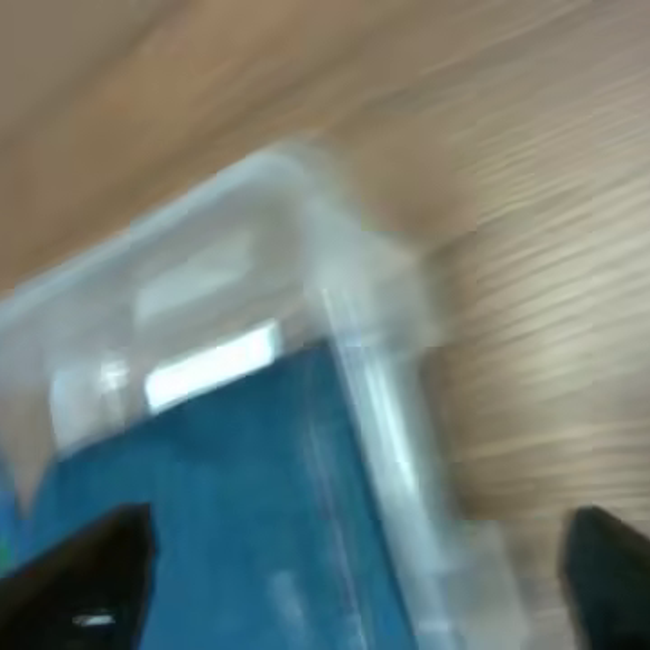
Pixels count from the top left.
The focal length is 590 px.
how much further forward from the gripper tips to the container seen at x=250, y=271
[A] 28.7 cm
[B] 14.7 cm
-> [A]
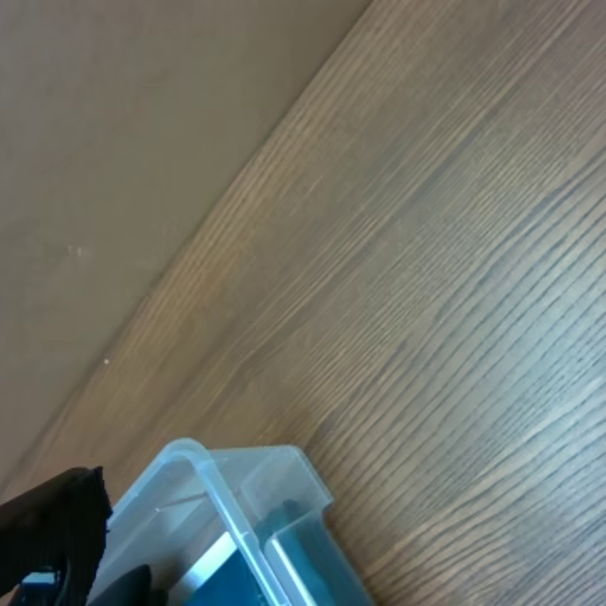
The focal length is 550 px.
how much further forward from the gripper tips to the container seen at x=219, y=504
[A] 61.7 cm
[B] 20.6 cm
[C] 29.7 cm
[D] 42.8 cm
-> [B]
